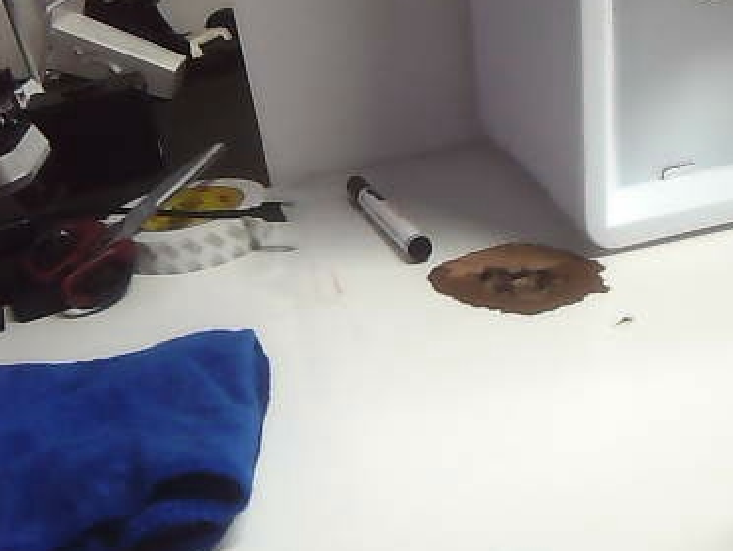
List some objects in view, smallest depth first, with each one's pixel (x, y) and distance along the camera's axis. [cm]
black marker: [411, 240], 56.5 cm
red scissors: [92, 260], 60.3 cm
white tape roll: [209, 242], 62.3 cm

